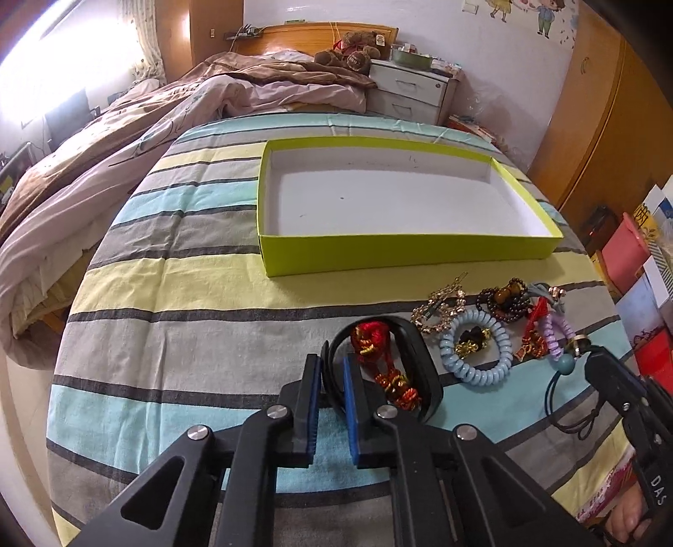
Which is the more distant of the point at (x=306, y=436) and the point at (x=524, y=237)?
The point at (x=524, y=237)
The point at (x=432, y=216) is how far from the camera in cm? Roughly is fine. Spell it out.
Twenty-one centimetres
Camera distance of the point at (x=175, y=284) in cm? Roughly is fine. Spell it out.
Fifteen centimetres
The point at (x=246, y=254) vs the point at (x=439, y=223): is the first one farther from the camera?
Nope
